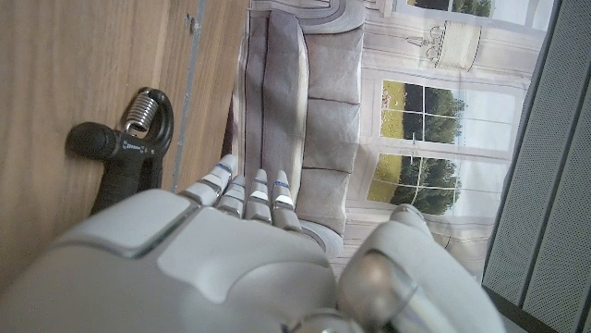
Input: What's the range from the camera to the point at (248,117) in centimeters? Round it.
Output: approximately 58 centimeters
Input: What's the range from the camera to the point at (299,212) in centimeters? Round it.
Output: approximately 63 centimeters
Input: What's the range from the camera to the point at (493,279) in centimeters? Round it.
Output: approximately 124 centimeters
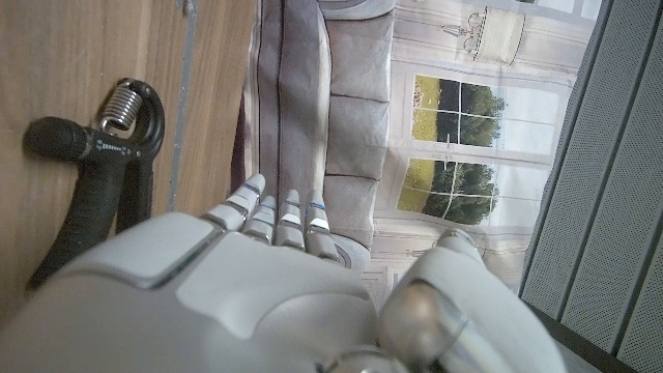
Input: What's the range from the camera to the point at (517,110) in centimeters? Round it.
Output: approximately 62 centimeters
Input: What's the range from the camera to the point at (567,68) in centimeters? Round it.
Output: approximately 63 centimeters
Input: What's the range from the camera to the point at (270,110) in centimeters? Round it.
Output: approximately 56 centimeters
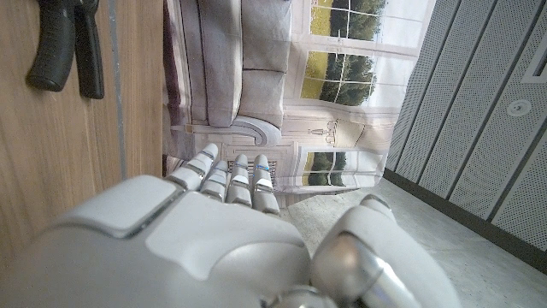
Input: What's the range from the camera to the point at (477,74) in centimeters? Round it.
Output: approximately 109 centimeters
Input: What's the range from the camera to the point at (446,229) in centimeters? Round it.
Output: approximately 102 centimeters
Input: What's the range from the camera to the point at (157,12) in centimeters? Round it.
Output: approximately 50 centimeters
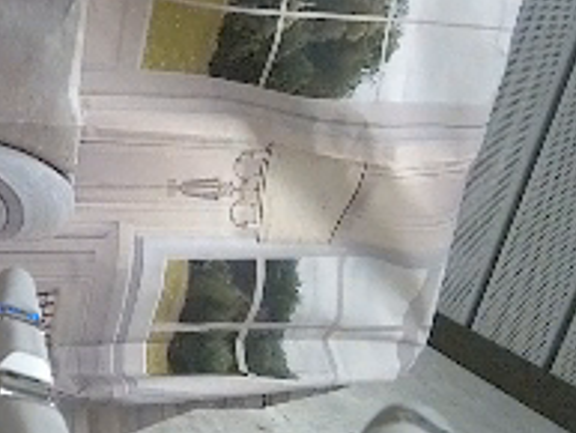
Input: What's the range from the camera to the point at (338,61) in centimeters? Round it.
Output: approximately 76 centimeters
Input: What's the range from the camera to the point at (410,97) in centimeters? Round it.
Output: approximately 84 centimeters
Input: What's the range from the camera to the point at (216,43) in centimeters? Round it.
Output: approximately 71 centimeters
